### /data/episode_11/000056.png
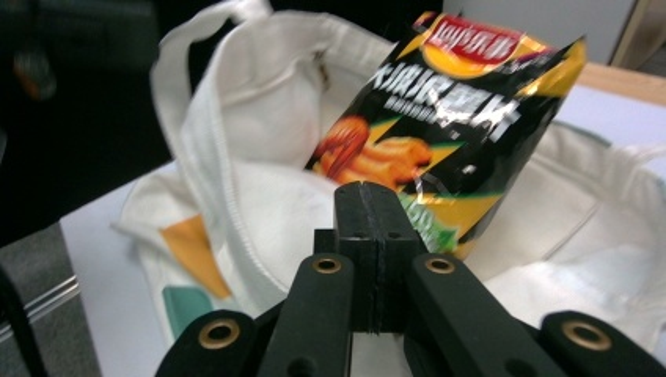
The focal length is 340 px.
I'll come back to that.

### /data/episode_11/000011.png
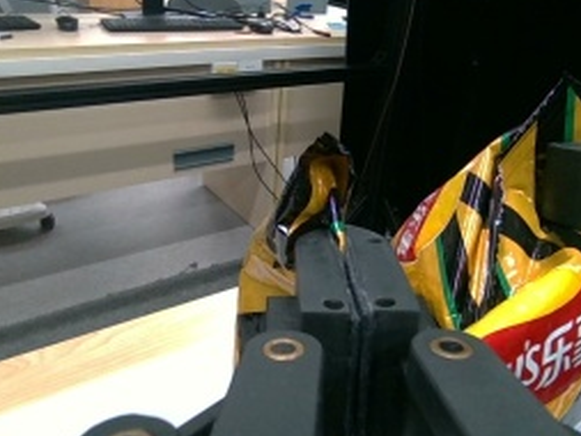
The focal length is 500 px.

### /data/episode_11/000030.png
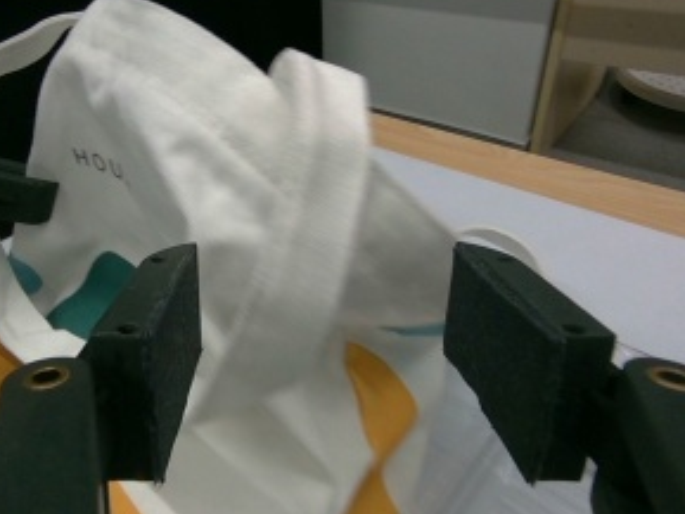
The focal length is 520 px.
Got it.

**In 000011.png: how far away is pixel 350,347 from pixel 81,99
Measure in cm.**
~107.4 cm

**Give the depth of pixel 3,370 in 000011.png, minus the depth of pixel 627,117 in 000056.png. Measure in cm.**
16.6 cm

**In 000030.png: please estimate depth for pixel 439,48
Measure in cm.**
~151.7 cm

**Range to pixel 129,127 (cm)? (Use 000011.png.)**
~144.8 cm

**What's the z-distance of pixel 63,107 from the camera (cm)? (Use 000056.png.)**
~103.6 cm

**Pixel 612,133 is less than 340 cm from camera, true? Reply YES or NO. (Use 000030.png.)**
YES

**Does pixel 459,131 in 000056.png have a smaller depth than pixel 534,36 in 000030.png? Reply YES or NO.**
YES

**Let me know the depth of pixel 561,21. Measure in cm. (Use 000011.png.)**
~119.9 cm

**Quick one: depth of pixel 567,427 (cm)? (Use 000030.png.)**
~7.6 cm

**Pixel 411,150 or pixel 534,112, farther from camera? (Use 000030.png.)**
pixel 534,112

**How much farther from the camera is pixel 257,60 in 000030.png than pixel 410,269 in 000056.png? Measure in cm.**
147.4 cm

